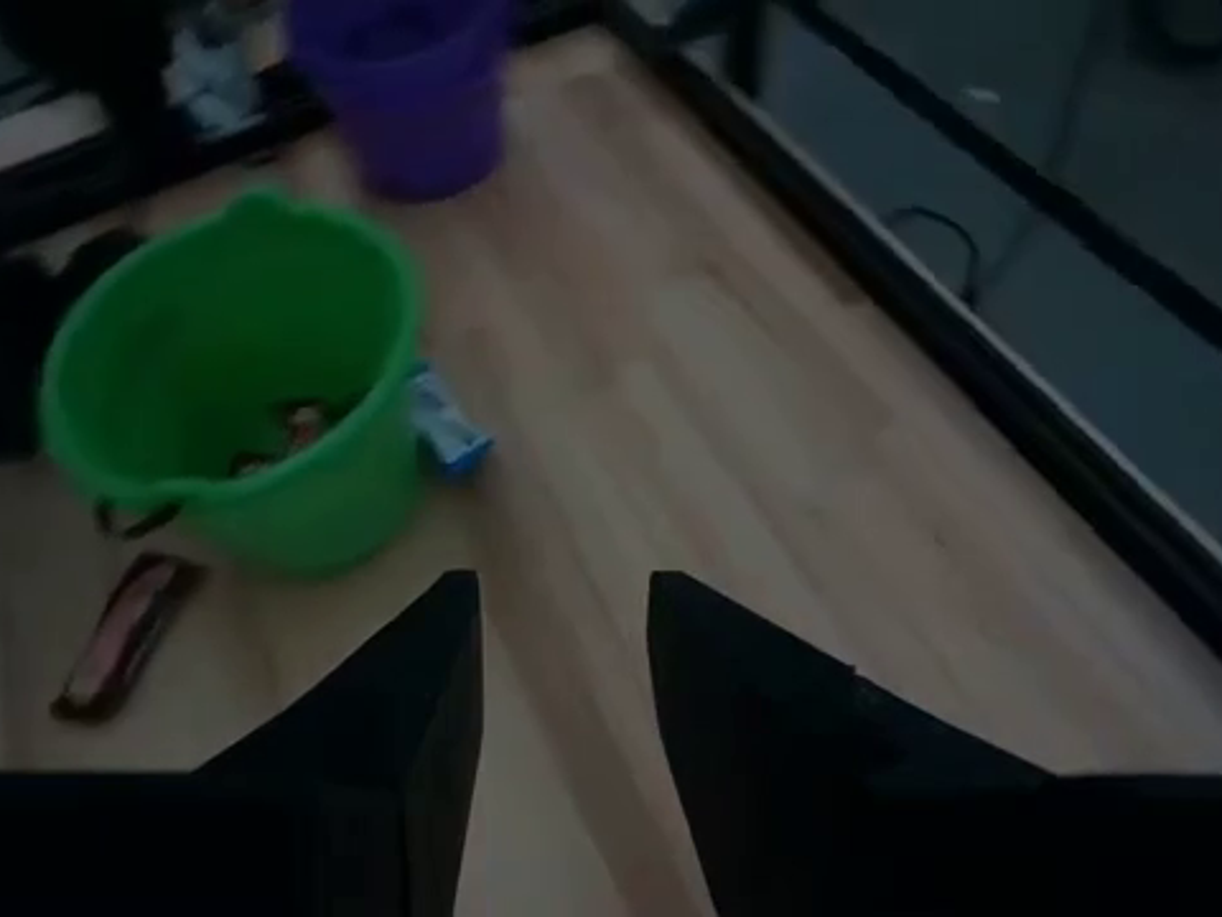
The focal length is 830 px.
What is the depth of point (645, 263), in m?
0.518
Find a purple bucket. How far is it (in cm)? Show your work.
Pixel: (380, 39)
Opposite edges: (327, 100), (500, 100)
Size in pixels = 500 - 327 = 173 px
Real size ≈ 11.1 cm
Distance from the camera = focal length * real size / size in pixels = 830 * 11.1 / 173 = 53.3 cm
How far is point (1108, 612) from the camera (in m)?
0.366
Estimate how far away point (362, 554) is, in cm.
42.7
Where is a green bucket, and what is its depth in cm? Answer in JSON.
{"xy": [250, 317], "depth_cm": 43.0}
